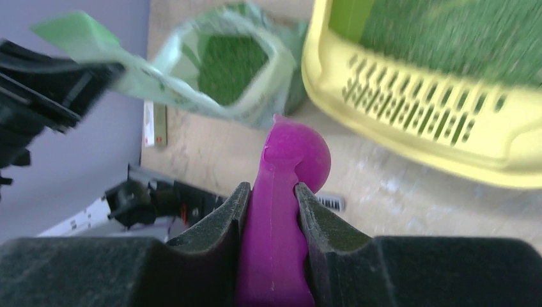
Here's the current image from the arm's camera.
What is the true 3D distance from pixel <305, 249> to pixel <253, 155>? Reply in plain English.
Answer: Estimated: 16.3 in.
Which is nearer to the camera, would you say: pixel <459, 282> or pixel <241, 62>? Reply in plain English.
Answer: That's pixel <459, 282>.
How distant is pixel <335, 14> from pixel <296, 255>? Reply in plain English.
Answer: roughly 12.2 in
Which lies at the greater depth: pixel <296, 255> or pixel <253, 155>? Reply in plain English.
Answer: My answer is pixel <253, 155>.
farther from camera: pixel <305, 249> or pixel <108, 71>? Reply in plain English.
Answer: Pixel <108, 71>, it's more distant.
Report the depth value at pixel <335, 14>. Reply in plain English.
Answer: Roughly 12.6 in.
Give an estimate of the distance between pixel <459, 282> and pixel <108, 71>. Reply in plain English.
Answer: They're about 15.0 in apart.
